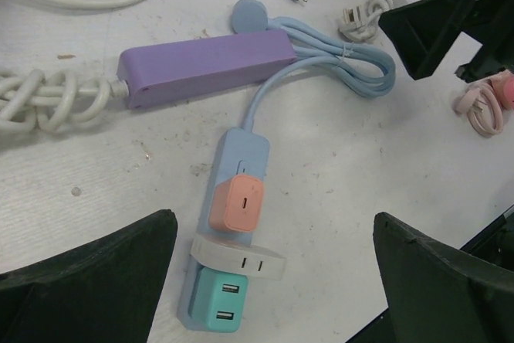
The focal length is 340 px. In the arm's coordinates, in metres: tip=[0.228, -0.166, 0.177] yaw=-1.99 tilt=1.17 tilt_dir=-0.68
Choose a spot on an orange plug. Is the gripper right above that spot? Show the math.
Orange plug: at (235, 208)
Spot straight below the gripper: (181, 232)
Offset right in the image ~ 0.021 m
Offset up in the image ~ 0.016 m
Image right, in the arm's axes = (cos(yaw), sin(yaw)) = (cos(-1.99), sin(-1.99)) = (-0.407, -0.913)
Image up, in the arm's axes = (-sin(yaw), cos(yaw)) = (0.913, -0.407)
Move = offset right * image right + offset up * image up = 0.021 * (-0.407, -0.913) + 0.016 * (0.913, -0.407) = (0.006, -0.026) m
Goal = tip + move = (0.228, -0.166) + (0.006, -0.026) = (0.234, -0.192) m
Distance to move = sqrt(0.006**2 + (-0.026)**2) = 0.027 m
Lined up (within 0.02 m)? 0.027 >= 0.02, so no
